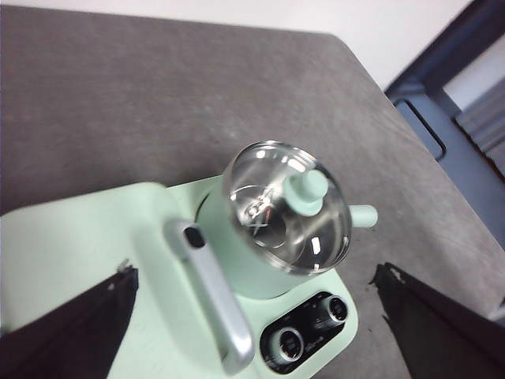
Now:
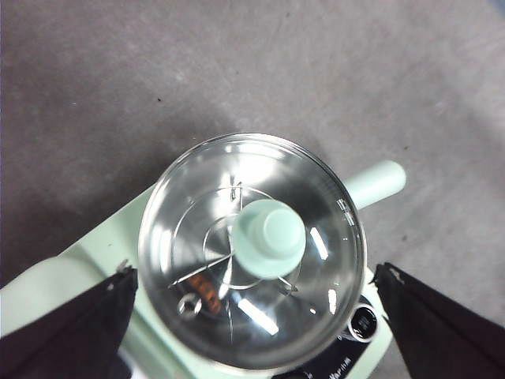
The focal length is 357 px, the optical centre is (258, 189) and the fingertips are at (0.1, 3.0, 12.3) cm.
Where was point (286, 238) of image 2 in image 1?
[317, 186]
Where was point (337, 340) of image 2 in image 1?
[316, 319]
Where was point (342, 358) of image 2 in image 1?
[318, 334]
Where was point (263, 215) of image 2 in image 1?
[306, 173]
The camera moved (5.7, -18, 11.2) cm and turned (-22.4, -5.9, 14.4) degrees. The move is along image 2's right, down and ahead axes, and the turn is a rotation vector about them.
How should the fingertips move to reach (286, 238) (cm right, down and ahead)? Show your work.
In image 1: (317, 186)
Lens distortion: small
With the camera's turn undone = (317, 186) rotated by (22.4, 5.9, -14.4) degrees = (341, 16)
Disparity in y = 16 − 238 = -222 px
Pixels from centre = 16 − 189 = -173 px
Depth = (focal length × move down − pixels from centre × move ahead) / disparity = (357 × (-18) − (-173) × 11.2) / (-222) = (-6426 − (-1937.6)) / (-222) = -4488.4 / (-222) = 20.2 cm
Right of the camera = (x − centre x) × depth / focal length = (286 − 258) × 20.2 / 357 = 1.6 cm
Down from the camera = (y − centre y) × depth / focal length = (238 − 189) × 20.2 / 357 = 2.8 cm
Offset = (right, down, depth) − fingertips = (1.6, 2.8, 20.2) − (0.1, 3.0, 12.3) = (1.5, -0.2, 7.9) cm
Is that point where the fingertips would close? no
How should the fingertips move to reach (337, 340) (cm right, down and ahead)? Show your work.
In image 1: (316, 319)
Lens distortion: small
With the camera's turn undone = (316, 319) rotated by (22.4, 5.9, -14.4) degrees = (363, 154)
Disparity in y = 154 − 340 = -186 px
Pixels from centre = 154 − 189 = -35 px
Depth = (focal length × move down − pixels from centre × move ahead) / disparity = (357 × (-18) − (-35) × 11.2) / (-186) = (-6426 − (-392)) / (-186) = -6034 / (-186) = 32.4 cm
Right of the camera ≈ 7.1 cm
Down from the camera ≈ 13.6 cm
Offset = (right, down, depth) − fingertips = (7.1, 13.6, 32.4) − (0.1, 3.0, 12.3) = (7.0, 10.6, 20.1) cm
Is that point where the fingertips would close? no
